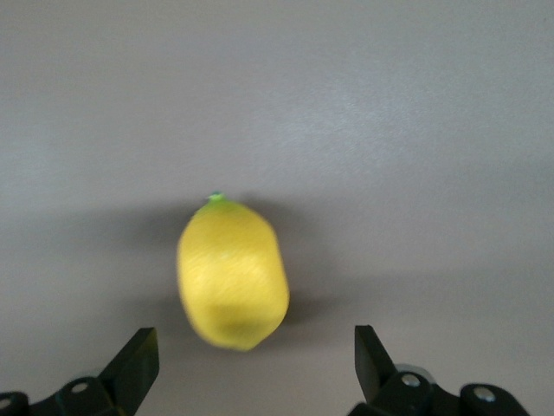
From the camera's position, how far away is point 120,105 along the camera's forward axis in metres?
0.214

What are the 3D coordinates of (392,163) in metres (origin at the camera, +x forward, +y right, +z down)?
(0.216, 0.073, -0.030)

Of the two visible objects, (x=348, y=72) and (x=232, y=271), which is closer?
(x=232, y=271)

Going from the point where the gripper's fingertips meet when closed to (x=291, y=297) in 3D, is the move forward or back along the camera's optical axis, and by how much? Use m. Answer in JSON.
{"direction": "forward", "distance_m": 0.063}

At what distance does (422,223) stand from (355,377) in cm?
11.7

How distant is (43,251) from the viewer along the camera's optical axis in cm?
22.6

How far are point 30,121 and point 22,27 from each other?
5.8 cm

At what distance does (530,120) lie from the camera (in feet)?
0.695

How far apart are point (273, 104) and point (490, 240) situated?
0.168 m

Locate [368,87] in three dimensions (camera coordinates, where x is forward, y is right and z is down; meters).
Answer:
(0.211, 0.056, -0.077)

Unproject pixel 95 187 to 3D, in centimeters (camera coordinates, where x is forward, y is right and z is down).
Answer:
(22.0, -12.1, -1.4)

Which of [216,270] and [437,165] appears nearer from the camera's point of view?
[216,270]

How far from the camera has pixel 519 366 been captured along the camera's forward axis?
230 millimetres

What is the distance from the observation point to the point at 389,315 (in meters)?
0.227

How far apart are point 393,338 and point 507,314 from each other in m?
0.079

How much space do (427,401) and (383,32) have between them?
0.201 metres

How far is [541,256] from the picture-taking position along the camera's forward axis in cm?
22.2

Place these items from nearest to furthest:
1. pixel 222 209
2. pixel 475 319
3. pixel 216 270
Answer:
pixel 216 270, pixel 222 209, pixel 475 319

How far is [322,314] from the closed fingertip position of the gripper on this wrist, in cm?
7.7

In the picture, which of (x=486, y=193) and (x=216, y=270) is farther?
(x=486, y=193)

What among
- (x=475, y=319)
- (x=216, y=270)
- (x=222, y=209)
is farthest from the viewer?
(x=475, y=319)

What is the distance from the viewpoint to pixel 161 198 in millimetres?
221

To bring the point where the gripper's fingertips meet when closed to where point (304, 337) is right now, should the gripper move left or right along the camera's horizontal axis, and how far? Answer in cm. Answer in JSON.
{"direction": "right", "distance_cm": 2.8}

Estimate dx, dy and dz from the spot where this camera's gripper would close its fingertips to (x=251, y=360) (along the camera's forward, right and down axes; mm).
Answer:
(69, -8, 45)

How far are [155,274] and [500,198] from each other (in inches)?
9.25

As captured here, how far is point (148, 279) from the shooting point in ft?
0.744

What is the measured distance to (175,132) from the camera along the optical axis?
216 mm
